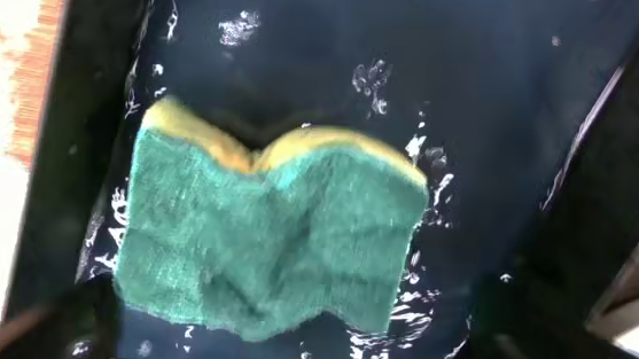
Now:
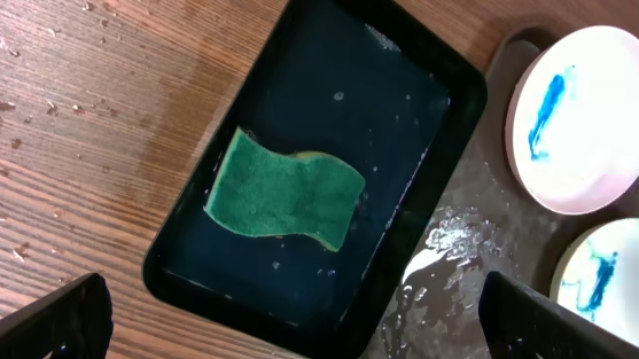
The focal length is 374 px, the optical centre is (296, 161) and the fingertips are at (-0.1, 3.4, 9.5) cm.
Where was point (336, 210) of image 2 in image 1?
[366, 258]
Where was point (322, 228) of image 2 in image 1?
[343, 296]
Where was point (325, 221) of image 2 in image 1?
[345, 282]
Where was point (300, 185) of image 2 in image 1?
[278, 227]
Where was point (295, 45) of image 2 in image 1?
out of view
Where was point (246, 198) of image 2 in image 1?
[185, 255]
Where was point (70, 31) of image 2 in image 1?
out of view
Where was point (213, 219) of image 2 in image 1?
[126, 298]
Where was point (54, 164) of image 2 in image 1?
out of view
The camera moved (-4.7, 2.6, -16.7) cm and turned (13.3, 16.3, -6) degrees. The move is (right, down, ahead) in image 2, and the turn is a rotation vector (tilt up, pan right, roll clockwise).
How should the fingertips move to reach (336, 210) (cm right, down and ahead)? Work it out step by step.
Match in image 1: (366, 258)
Lens distortion: small
Without the rotation = (366, 258) rotated by (-13.3, -16.3, 6) degrees = (244, 359)
Disparity in y = 359 − 210 = 149 px
Pixels from centre = 359 − 161 = 198 px
Depth = (focal length × move down − pixels from centre × move ahead) / disparity = (374 × 2.6 − 198 × (-16.7)) / 149 = (972.4 − (-3306.6)) / 149 = 4279 / 149 = 28.7 cm
Right of the camera = (x − centre x) × depth / focal length = (336 − 296) × 28.7 / 374 = 3.1 cm
Down from the camera = (y − centre y) × depth / focal length = (210 − 161) × 28.7 / 374 = 3.8 cm
From the fingertips = (right, down, depth) − fingertips = (3.1, 3.8, 28.7) − (-0.1, 3.4, 9.5) = (3.2, 0.4, 19.2) cm
Between the fingers? no
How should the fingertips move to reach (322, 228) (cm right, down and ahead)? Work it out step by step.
Match in image 1: (343, 296)
Lens distortion: small
Without the rotation = (343, 296) rotated by (-13.3, -16.3, 6) degrees = (213, 407)
Disparity in y = 407 − 228 = 179 px
Pixels from centre = 407 − 161 = 246 px
Depth = (focal length × move down − pixels from centre × move ahead) / disparity = (374 × 2.6 − 246 × (-16.7)) / 179 = (972.4 − (-4108.2)) / 179 = 5080.6 / 179 = 28.4 cm
Right of the camera = (x − centre x) × depth / focal length = (322 − 296) × 28.4 / 374 = 2.0 cm
Down from the camera = (y − centre y) × depth / focal length = (228 − 161) × 28.4 / 374 = 5.1 cm
From the fingertips = (right, down, depth) − fingertips = (2.0, 5.1, 28.4) − (-0.1, 3.4, 9.5) = (2.1, 1.7, 18.9) cm
Between the fingers? no
